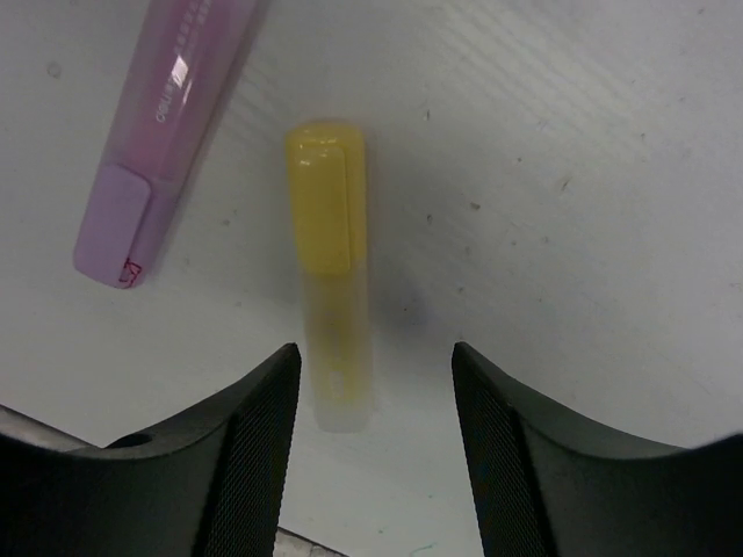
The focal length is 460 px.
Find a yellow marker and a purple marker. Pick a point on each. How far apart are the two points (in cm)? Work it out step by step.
Yellow marker: pixel (323, 150), depth ≈ 13.1 cm
Purple marker: pixel (192, 37), depth ≈ 12.2 cm
Gap in the image plane ≈ 4.5 cm
Depth gap = 13.1 - 12.2 = 0.9 cm
Distance = sqrt(gap in the image plane^2 + depth gap^2) = sqrt(4.5^2 + 0.9^2) = 4.6 cm
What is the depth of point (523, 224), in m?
0.154
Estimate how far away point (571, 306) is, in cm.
17.0
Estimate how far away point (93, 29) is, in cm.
12.8
